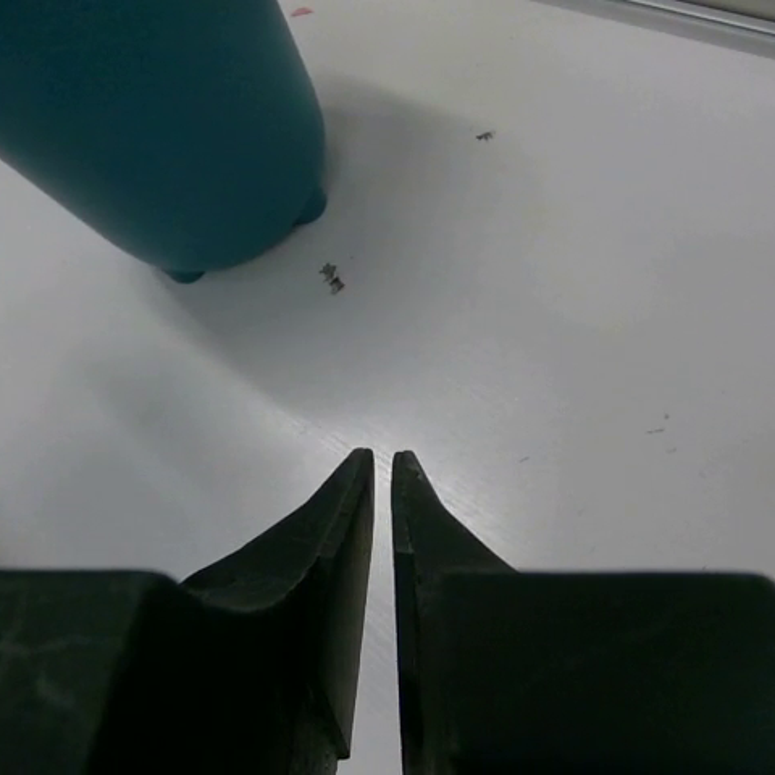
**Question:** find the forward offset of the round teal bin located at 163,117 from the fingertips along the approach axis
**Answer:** About 270 mm

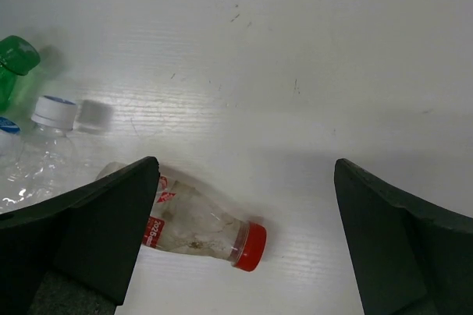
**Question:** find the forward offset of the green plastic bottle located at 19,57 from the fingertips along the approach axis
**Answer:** About 129 mm

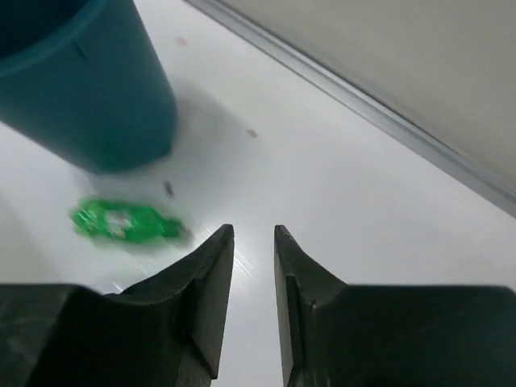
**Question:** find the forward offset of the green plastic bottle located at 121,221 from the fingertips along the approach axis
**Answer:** About 167 mm

